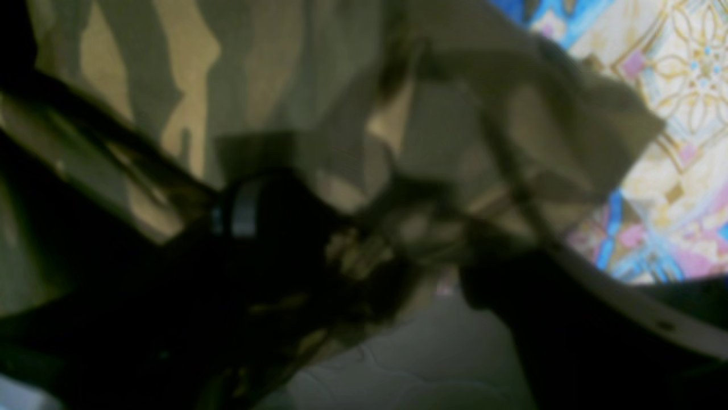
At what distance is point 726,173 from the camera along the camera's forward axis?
0.338 feet

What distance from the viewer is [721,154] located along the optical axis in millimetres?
100

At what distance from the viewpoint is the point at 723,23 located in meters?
0.098

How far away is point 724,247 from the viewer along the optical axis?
122 mm

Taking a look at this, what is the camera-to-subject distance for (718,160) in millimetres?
101
